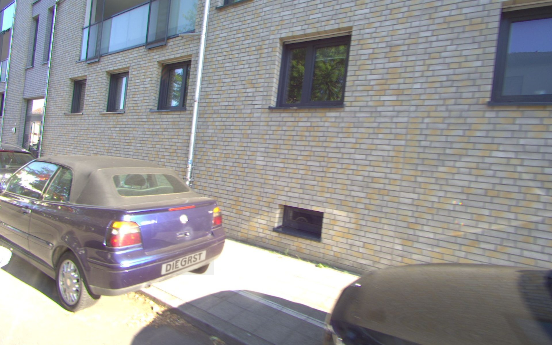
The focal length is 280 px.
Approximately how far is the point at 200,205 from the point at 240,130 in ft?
8.95

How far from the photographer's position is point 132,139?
25.3 ft

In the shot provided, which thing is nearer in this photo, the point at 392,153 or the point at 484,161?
the point at 484,161

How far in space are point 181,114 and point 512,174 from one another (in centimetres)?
620

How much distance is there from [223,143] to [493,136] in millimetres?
4502

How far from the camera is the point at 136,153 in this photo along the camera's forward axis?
7565 millimetres

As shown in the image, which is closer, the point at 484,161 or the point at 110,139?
the point at 484,161

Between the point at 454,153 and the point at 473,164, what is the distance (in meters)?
0.25

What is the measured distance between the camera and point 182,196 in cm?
337

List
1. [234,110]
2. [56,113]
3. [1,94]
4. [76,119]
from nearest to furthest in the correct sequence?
[234,110]
[76,119]
[56,113]
[1,94]

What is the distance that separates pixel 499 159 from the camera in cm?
354

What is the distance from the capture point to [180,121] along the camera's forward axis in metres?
6.67

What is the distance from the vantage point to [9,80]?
46.4 feet

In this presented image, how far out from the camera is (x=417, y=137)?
4.01 m

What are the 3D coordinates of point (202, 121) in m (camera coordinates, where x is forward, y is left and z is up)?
(6.21, 1.63, 1.23)

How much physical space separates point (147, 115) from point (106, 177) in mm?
4940

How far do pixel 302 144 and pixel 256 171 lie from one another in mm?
1069

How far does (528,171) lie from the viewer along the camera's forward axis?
339 centimetres

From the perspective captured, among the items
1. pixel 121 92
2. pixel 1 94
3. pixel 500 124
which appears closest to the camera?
pixel 500 124

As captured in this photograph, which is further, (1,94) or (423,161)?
(1,94)

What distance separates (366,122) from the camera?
4.38m

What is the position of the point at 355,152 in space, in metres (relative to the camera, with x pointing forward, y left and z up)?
(4.45, -1.22, 0.42)

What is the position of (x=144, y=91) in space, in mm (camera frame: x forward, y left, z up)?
(7512, 3510, 2262)
